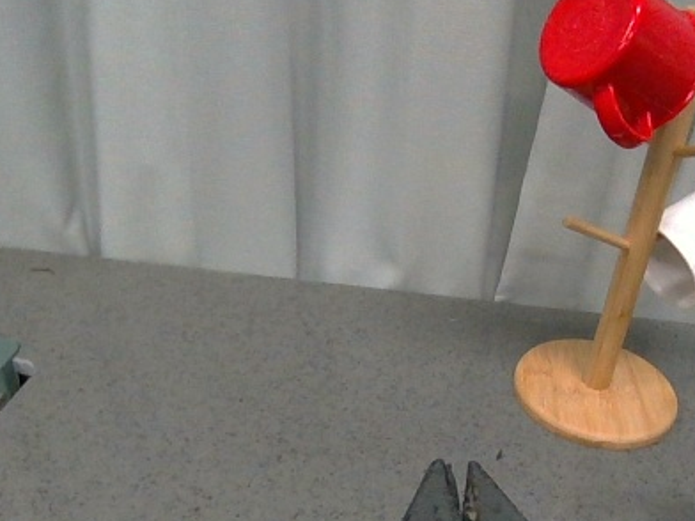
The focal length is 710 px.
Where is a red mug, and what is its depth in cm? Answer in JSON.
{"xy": [632, 54], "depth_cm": 36.6}
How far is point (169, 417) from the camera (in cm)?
52.1
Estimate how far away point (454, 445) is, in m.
0.52
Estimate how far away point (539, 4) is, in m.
0.55
